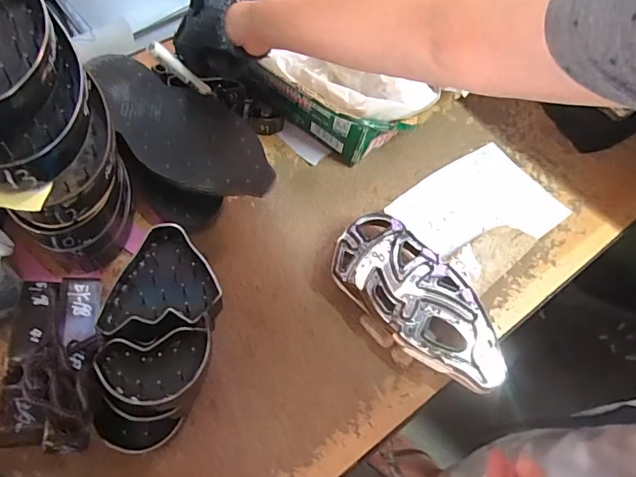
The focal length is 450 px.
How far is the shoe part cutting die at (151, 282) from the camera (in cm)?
42.9
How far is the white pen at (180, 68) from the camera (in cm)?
51.5
